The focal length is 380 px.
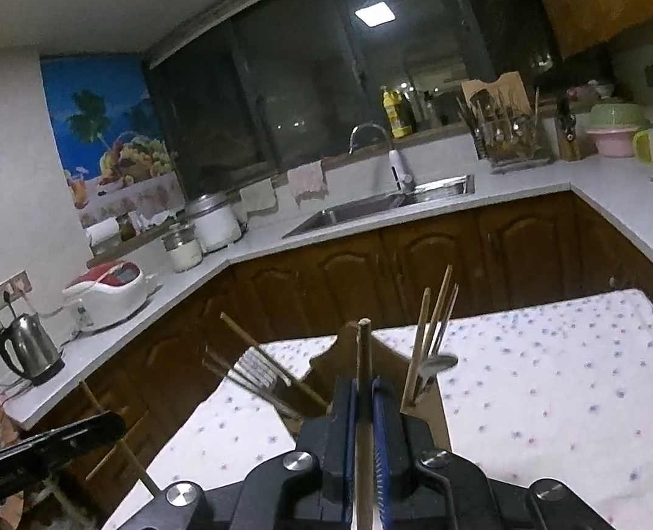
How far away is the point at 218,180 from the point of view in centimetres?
236.7

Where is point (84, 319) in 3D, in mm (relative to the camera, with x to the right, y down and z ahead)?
(-924, 188, 1207)

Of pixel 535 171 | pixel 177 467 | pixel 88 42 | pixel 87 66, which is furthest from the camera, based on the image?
pixel 87 66

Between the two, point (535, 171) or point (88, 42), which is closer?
point (535, 171)

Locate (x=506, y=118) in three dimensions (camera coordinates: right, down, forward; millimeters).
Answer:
(721, -617, 1340)

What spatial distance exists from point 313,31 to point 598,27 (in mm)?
1487

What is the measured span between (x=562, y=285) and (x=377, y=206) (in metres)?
0.84

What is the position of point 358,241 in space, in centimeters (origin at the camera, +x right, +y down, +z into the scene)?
(12.1, -8.7, 141.0)

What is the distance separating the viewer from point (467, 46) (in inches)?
62.08

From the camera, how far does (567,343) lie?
444 mm

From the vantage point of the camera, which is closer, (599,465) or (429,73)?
(599,465)

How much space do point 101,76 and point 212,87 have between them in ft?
2.45

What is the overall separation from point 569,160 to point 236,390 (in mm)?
1521

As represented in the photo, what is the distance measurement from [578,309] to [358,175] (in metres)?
1.48

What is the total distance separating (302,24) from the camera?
1.84m

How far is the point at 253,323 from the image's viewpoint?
1736mm

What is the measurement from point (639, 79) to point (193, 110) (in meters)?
2.52

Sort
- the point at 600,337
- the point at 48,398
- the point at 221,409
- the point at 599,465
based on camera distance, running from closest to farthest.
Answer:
the point at 599,465, the point at 600,337, the point at 221,409, the point at 48,398

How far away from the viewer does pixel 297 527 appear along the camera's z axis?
64 millimetres

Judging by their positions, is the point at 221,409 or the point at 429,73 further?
the point at 429,73

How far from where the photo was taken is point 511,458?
319 millimetres

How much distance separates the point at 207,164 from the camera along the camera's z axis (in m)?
2.35

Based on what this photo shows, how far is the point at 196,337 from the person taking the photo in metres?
1.41
